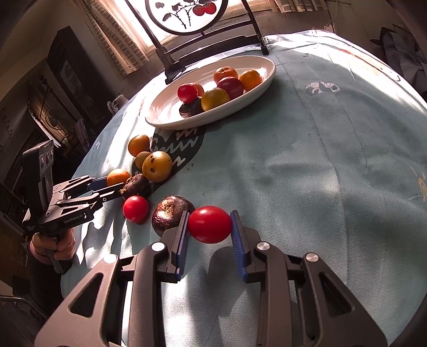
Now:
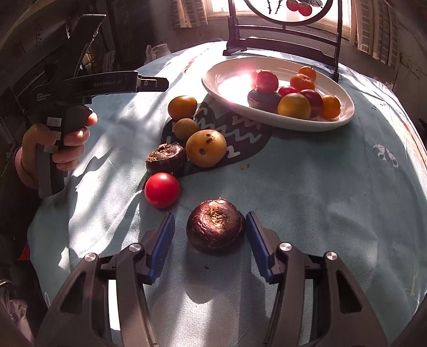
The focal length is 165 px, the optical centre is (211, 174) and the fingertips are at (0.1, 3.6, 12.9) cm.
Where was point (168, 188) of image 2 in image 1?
[137, 205]
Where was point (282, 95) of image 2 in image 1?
[202, 97]
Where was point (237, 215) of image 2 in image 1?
[183, 202]
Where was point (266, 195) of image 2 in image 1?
[209, 179]
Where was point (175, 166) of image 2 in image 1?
[139, 188]
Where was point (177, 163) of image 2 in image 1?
[140, 186]
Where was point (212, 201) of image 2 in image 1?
[164, 200]
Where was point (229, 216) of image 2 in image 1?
[176, 205]
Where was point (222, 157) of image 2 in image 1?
[171, 168]
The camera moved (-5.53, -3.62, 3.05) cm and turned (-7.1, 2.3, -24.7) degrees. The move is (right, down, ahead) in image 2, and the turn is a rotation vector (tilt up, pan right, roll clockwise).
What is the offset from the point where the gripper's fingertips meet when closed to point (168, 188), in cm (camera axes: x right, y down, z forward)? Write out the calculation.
Same point in image 1: (137, 205)
Lens distortion: too large to triangulate
Depth by eye ≈ 13.3 cm
Right of the camera ≈ -3.6 cm
Down from the camera ≈ 1.2 cm
From the fingertips = (right, down, depth) − fingertips = (-3.6, 1.2, 13.3) − (0.1, 3.6, 12.9) = (-3.7, -2.4, 0.4) cm
Between the fingers? no
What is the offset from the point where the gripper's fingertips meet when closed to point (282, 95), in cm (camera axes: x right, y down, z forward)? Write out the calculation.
Same point in image 1: (202, 97)
Lens distortion: too large to triangulate
Depth by eye ≈ 18.4 cm
Right of the camera ≈ 9.3 cm
Down from the camera ≈ -10.2 cm
From the fingertips = (right, down, depth) − fingertips = (9.3, -10.2, 18.4) − (0.1, 3.6, 12.9) = (9.2, -13.8, 5.5) cm
Between the fingers? no
